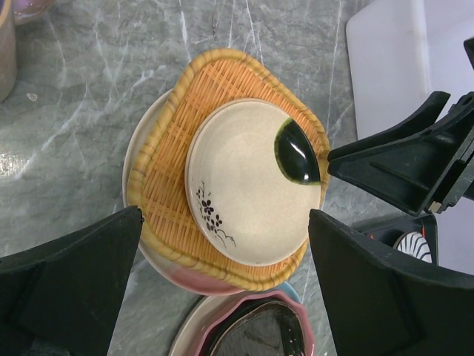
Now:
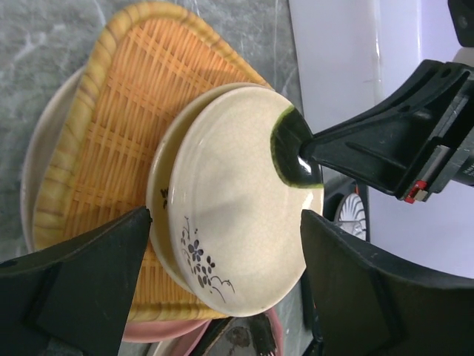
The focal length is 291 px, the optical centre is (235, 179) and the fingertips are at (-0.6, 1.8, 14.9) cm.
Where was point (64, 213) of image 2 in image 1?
[147, 175]
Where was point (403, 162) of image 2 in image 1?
[426, 184]
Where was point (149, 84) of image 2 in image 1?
[213, 102]
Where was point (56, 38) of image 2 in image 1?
[159, 73]
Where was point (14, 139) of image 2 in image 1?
[125, 134]
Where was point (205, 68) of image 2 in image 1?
[257, 94]
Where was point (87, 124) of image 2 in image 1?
[169, 122]
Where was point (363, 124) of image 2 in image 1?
[386, 146]
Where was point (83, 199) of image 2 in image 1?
[159, 169]
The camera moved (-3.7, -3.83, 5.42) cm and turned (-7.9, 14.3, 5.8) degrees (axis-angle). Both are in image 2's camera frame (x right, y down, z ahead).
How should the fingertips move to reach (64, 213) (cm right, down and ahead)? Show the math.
In image 1: (147, 175)
Lens distortion: small
Corrected for the turn = (147, 175) rotated by (7.9, -14.3, -5.8) degrees = (56, 146)
Parallax in y = 146 - 213 = -67 px
Pixels from centre = 146 - 179 = -33 px
Depth = (focal length × move down - pixels from centre × move ahead) / parallax = (291 × (-3.83) - (-33) × 5.42) / (-67) = (-1114.53 - (-178.86)) / (-67) = -935.67 / (-67) = 14.0 cm
Right of the camera = (x - centre x) × depth / focal length = (64 - 235) × 14.0 / 291 = -8.2 cm
Down from the camera = (y - centre y) × depth / focal length = (213 - 179) × 14.0 / 291 = 1.6 cm
Offset = (right, down, depth) - fingertips = (-8.2, 1.6, 14.0) - (-0.6, 1.8, 14.9) = (-7.6, -0.2, -0.9) cm
Between the fingers? no
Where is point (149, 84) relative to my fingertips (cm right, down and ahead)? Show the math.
In image 1: (213, 102)
Lens distortion: small
Corrected for the turn = (213, 102) rotated by (7.9, -14.3, -5.8) degrees = (123, 58)
Parallax in x = 123 - 149 = -26 px
Pixels from centre = 123 - 235 = -112 px
Depth = (focal length × move right - pixels from centre × move ahead) / parallax = (291 × (-3.7) - (-112) × 5.42) / (-26) = (-1076.7 - (-607.04)) / (-26) = -469.66 / (-26) = 18.1 cm
Right of the camera = (x - centre x) × depth / focal length = (149 - 235) × 18.1 / 291 = -5.3 cm
Down from the camera = (y - centre y) × depth / focal length = (84 - 179) × 18.1 / 291 = -5.9 cm
Offset = (right, down, depth) - fingertips = (-5.3, -5.9, 18.1) - (-0.6, 1.8, 14.9) = (-4.7, -7.7, 3.2) cm
Between the fingers? no
